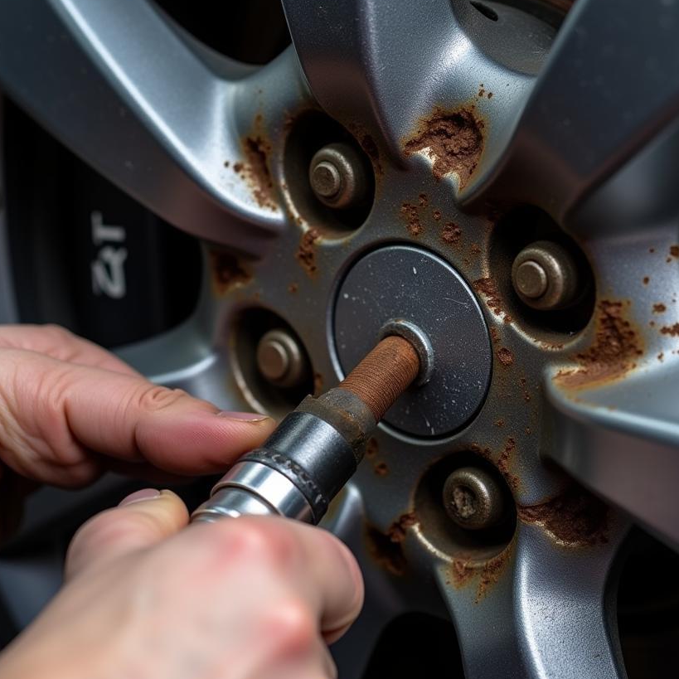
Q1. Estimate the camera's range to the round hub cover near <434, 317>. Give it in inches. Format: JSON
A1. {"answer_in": 18.3}

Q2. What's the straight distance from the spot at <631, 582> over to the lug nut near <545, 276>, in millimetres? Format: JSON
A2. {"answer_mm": 147}

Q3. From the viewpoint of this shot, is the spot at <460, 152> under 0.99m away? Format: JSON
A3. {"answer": true}

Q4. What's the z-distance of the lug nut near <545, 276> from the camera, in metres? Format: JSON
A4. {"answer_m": 0.431}

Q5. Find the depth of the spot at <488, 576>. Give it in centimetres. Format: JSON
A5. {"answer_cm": 47.1}

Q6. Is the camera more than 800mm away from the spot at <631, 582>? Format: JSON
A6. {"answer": false}

